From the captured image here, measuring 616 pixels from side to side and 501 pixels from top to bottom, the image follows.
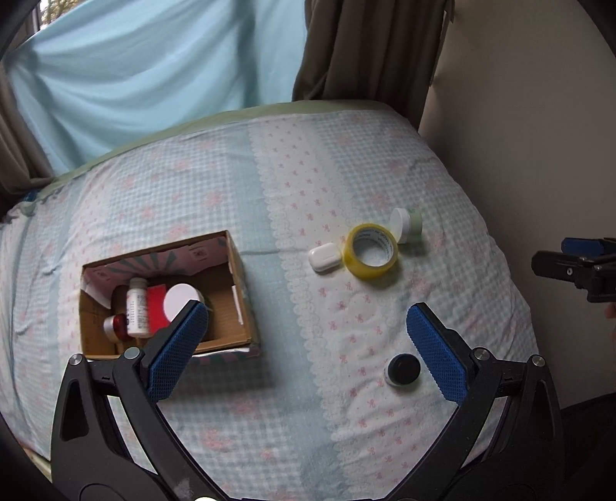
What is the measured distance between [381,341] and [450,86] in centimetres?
82.3

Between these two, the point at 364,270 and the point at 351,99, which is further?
the point at 351,99

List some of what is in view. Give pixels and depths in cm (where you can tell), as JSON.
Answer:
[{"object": "red box", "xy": [157, 308], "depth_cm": 32.3}, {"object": "white-lidded jar", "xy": [181, 301]}, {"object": "small red jar", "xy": [116, 328], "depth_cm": 28.5}, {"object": "white bottle", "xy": [138, 308], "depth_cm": 31.5}, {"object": "small black-lidded jar", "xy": [402, 369], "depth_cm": 29.8}, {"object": "cardboard box", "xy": [237, 293], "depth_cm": 30.2}]

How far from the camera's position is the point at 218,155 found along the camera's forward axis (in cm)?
54.8

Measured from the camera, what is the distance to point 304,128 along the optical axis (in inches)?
23.82

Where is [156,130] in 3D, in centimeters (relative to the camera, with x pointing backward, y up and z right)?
(-78.8, 45.2, -65.1)

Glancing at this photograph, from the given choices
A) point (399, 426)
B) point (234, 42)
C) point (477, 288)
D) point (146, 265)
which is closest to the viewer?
point (399, 426)

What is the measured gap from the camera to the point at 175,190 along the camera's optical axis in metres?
0.491

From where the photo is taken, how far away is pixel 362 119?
2.098 feet

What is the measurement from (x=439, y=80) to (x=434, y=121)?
168 millimetres

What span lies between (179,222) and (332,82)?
629mm

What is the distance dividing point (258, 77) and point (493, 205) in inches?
37.80

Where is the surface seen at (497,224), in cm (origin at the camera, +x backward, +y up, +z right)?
(-57.8, 3.7, 60.1)

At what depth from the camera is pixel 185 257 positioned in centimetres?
34.9

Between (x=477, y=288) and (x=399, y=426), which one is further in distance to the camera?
(x=477, y=288)

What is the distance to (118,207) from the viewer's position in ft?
1.519

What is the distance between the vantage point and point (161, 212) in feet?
1.508

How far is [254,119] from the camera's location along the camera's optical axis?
2.025ft
